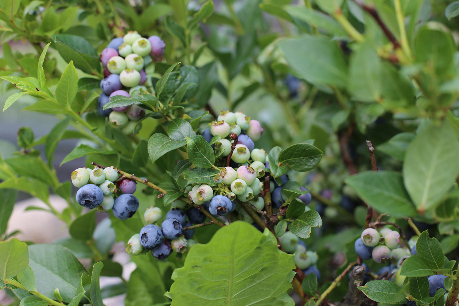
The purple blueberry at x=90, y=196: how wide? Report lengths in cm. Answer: The width of the purple blueberry at x=90, y=196 is 1.4 centimeters.
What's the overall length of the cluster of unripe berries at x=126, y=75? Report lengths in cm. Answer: Based on the photo, the length of the cluster of unripe berries at x=126, y=75 is estimated at 6.2 centimeters.
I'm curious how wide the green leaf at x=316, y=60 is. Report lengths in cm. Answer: The real width of the green leaf at x=316, y=60 is roughly 2.1 centimeters.
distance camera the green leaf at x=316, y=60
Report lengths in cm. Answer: In this image, the depth of the green leaf at x=316, y=60 is roughly 21.3 centimeters.
